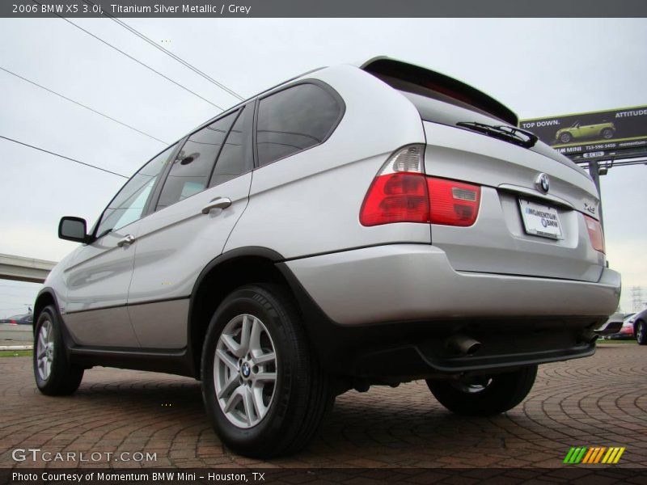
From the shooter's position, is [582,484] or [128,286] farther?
[128,286]

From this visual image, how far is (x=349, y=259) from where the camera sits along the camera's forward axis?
221 centimetres

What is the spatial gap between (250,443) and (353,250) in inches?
41.5

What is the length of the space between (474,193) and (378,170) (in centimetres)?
43

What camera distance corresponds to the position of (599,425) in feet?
11.2

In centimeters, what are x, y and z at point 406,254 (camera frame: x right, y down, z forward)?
(31, 4, 209)

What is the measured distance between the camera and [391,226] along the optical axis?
84.8 inches

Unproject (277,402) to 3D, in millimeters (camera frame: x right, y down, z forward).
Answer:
(-201, 701, 2410)

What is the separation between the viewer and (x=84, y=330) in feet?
14.4

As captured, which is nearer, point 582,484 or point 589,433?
point 582,484

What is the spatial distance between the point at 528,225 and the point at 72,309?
3.75 m

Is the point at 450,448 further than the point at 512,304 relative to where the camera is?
Yes

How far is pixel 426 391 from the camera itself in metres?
5.34

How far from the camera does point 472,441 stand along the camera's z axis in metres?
3.07

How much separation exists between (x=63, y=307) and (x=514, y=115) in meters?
3.96

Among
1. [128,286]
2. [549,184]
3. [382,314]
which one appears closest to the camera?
[382,314]

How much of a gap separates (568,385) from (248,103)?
4241 mm

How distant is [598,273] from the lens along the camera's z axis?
9.32 feet

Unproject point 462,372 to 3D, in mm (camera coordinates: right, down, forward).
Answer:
(562, 526, 2225)

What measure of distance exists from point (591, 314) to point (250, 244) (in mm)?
1699

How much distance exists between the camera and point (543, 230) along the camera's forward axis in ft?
8.39

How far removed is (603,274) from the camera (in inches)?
113

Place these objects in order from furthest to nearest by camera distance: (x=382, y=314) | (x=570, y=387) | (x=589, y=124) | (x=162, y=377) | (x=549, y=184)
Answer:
(x=589, y=124), (x=162, y=377), (x=570, y=387), (x=549, y=184), (x=382, y=314)
